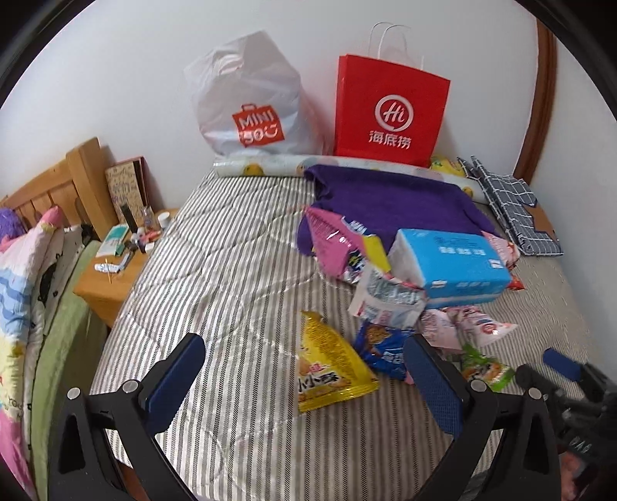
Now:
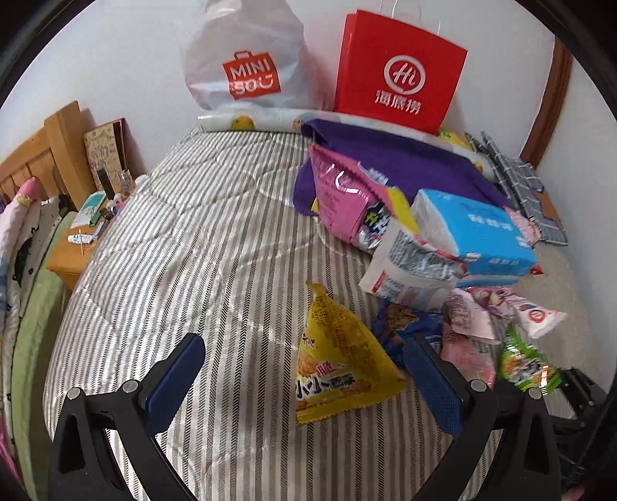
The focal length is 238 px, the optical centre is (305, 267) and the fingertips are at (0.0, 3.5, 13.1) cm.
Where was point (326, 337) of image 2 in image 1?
[315, 346]
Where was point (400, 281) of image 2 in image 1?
[376, 307]
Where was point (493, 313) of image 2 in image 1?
[459, 328]
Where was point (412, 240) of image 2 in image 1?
[381, 276]
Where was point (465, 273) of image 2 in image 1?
[427, 298]
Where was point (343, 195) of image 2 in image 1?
[331, 244]
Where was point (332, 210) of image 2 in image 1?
[323, 255]
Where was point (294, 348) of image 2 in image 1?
[297, 357]
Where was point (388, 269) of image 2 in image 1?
[367, 298]
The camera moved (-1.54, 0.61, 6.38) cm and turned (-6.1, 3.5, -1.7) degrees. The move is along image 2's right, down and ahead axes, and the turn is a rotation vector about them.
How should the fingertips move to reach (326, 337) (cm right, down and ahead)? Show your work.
Match in image 1: (315, 346)
Lens distortion: small
With the camera's turn undone = (315, 346) rotated by (6.1, -3.5, 1.7) degrees = (298, 319)
Disparity in x = 298 - 326 = -28 px
Pixels from centre = 298 - 305 = -7 px
Depth = (focal length · move right - pixels from centre · move ahead) / disparity = (238 · (-1.54) - (-7) · 6.38) / (-28) = (-366.52 - (-44.66)) / (-28) = -321.86 / (-28) = 11.5 cm
Right of the camera = (x - centre x) · depth / focal length = (326 - 305) · 11.5 / 238 = 1.0 cm
Down from the camera = (y - centre y) · depth / focal length = (337 - 267) · 11.5 / 238 = 3.4 cm
From the fingertips = (right, down, depth) - fingertips = (1.0, 3.4, 11.5) - (0.0, 3.5, 13.1) = (1.0, -0.1, -1.6) cm
Between the fingers? yes
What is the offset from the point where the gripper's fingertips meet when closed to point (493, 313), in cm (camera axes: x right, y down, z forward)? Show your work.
Match in image 1: (459, 328)
Lens distortion: too large to triangulate
Depth by eye ≈ 15.3 cm
Right of the camera ≈ 16.2 cm
Down from the camera ≈ 3.9 cm
From the fingertips = (right, down, depth) - fingertips = (16.2, 3.9, 15.3) - (0.0, 3.5, 13.1) = (16.2, 0.4, 2.2) cm
Between the fingers? no
